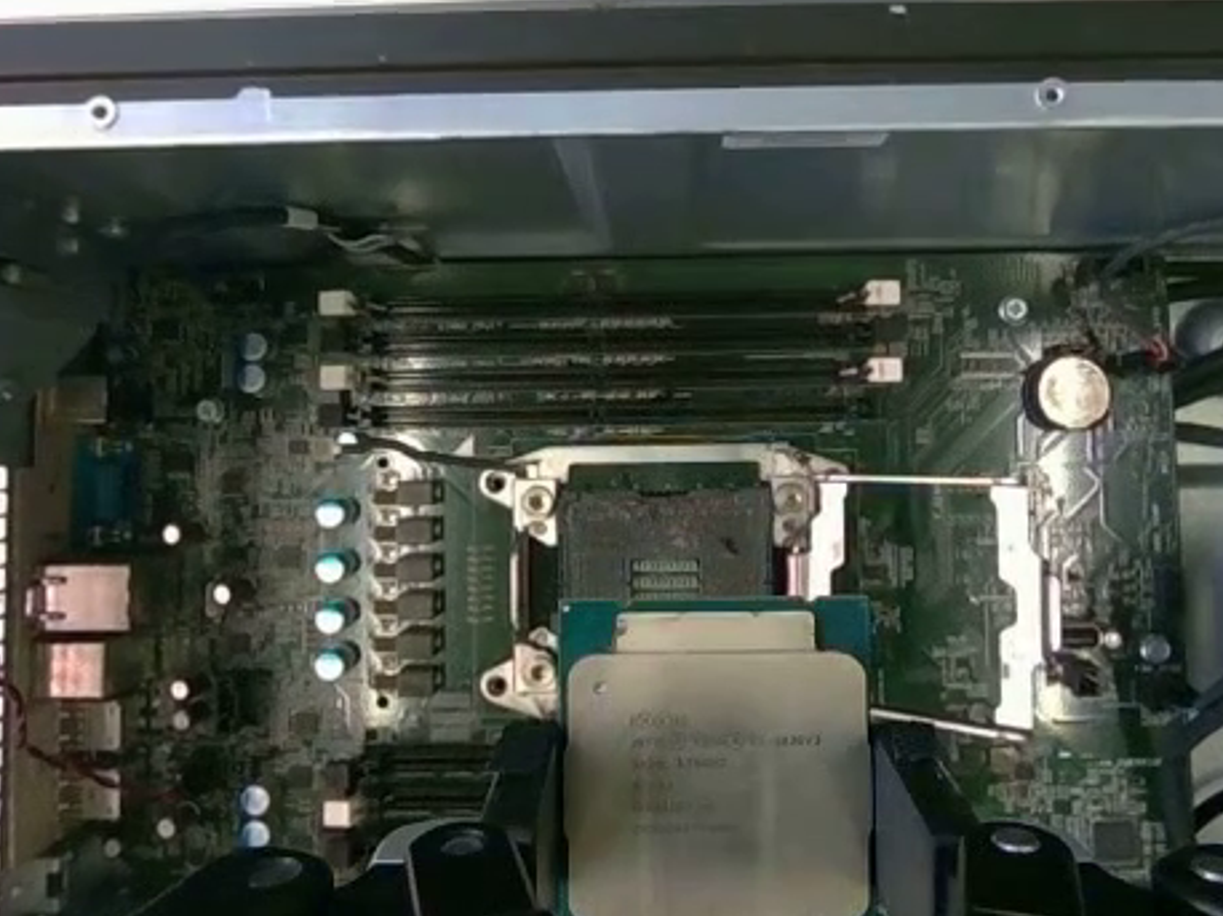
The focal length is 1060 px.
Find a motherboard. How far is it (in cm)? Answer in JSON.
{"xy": [361, 479], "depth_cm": 29.8}
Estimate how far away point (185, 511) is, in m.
0.298
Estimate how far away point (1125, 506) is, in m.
0.293
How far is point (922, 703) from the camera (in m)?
0.290
